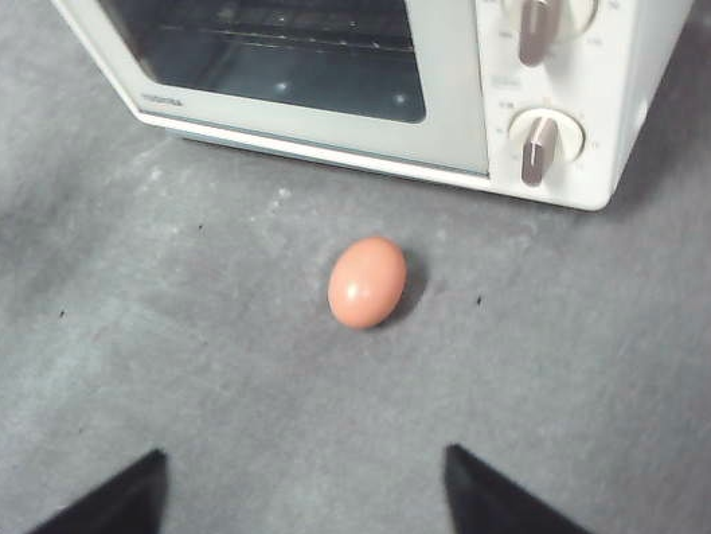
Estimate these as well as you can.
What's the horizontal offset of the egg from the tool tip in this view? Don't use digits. right by four centimetres
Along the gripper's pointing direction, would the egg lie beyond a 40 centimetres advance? no
